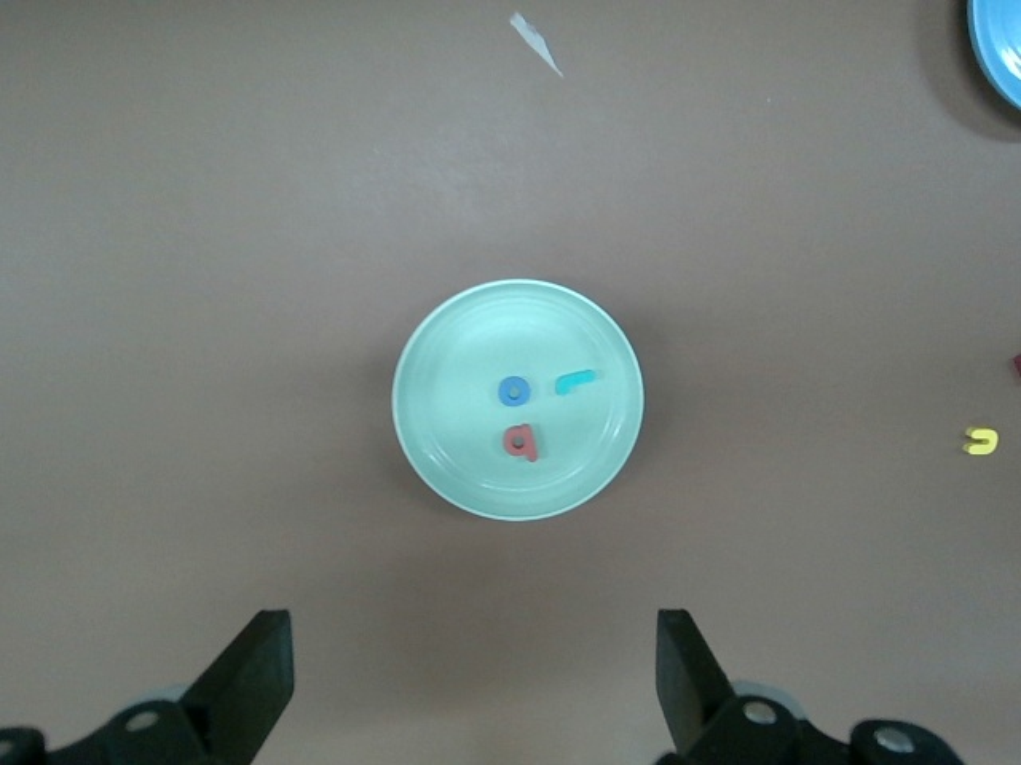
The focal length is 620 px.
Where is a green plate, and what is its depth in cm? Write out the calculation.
Pixel: (519, 399)
Edges: (393, 400), (642, 400)
Apparent span = 642 - 393 = 249 px
True span ≈ 19.7 cm
Distance = focal length · true span / apparent span = 620 · 19.7 / 249 = 49.1 cm
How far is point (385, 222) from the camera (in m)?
0.476
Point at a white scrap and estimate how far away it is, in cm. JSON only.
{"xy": [530, 31], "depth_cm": 45.1}
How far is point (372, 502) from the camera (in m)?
0.527
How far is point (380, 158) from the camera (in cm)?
46.6
